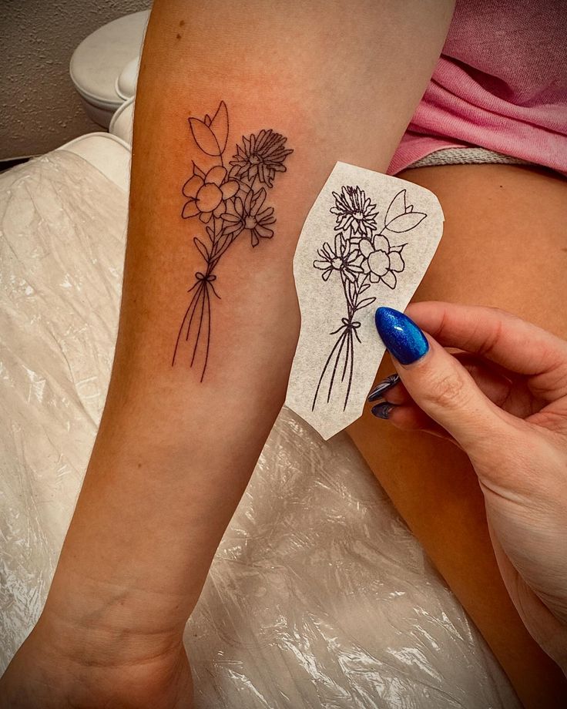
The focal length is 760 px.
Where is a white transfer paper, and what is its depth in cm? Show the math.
Location: (353, 283)
Opposite edges: (313, 426), (385, 176)
Apparent span = sqrt((385 - 313)^2 + (426 - 176)^2) = 260 px
Actual span ≈ 9.0 cm
Distance = focal length * actual span / apparent span = 760 * 9.0 / 260 = 26.3 cm
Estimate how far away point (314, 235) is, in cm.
26.4
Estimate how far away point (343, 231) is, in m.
0.26
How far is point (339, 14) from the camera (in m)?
0.27
